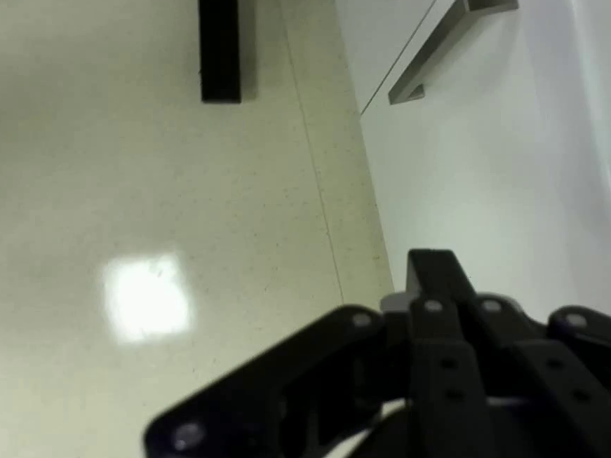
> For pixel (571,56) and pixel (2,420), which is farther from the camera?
pixel (2,420)
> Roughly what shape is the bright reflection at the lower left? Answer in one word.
Square
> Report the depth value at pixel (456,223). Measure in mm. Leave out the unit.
468
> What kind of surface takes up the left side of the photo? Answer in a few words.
A shiny, pale floor
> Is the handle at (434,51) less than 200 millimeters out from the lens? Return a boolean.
false
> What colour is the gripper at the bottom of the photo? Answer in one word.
Black
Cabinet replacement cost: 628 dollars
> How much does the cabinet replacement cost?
The cabinet replacement costs 628 dollars.
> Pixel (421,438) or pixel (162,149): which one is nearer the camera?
pixel (421,438)
